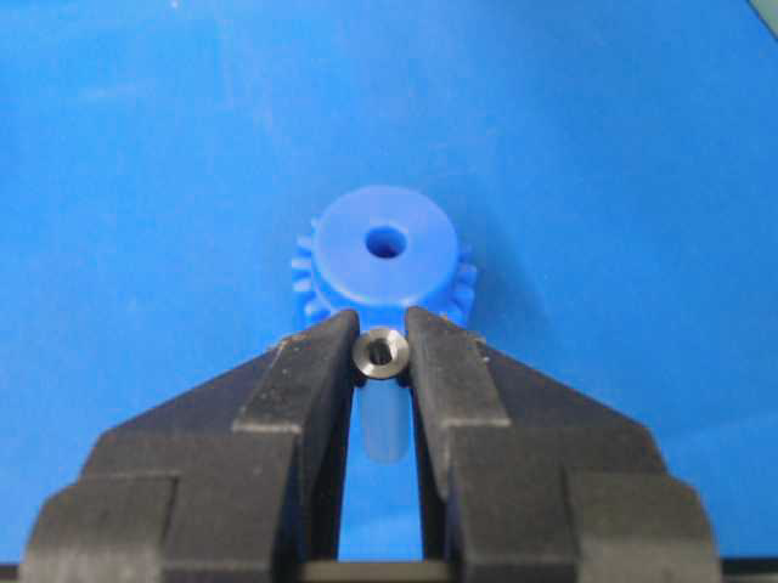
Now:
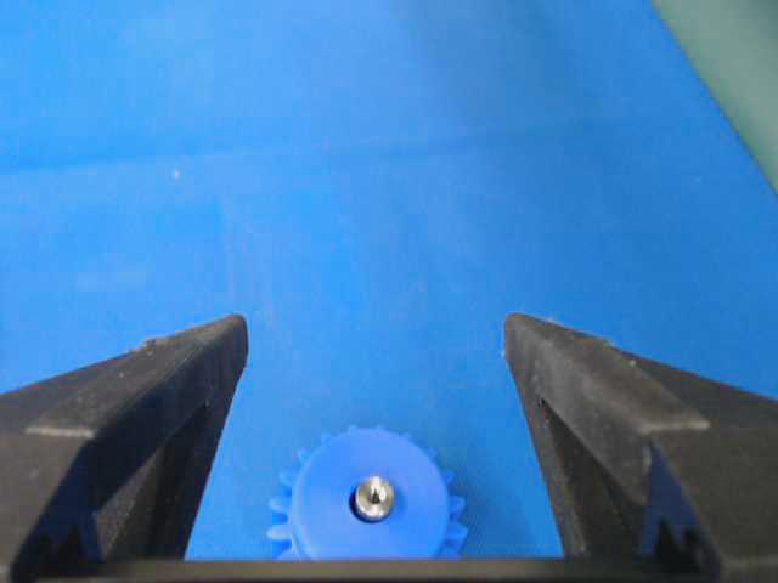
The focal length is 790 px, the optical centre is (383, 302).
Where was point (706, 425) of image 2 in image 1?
on the gripper
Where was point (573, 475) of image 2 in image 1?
on the gripper
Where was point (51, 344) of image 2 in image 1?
[66, 146]
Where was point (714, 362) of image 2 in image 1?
[684, 145]
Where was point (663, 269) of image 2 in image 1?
[636, 70]
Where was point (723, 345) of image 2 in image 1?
[693, 131]
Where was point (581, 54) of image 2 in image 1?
out of view
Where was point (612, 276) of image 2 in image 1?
[588, 77]
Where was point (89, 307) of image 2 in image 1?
[99, 116]
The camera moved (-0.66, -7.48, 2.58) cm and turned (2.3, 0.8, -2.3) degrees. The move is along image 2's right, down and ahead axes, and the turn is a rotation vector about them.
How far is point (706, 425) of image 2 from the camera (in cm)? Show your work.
Match in image 1: it moves with the camera, so can't triangulate
Depth by eye ~ 8.8 cm
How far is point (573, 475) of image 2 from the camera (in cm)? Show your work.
Match in image 1: it moves with the camera, so can't triangulate
Depth by eye ~ 12.6 cm
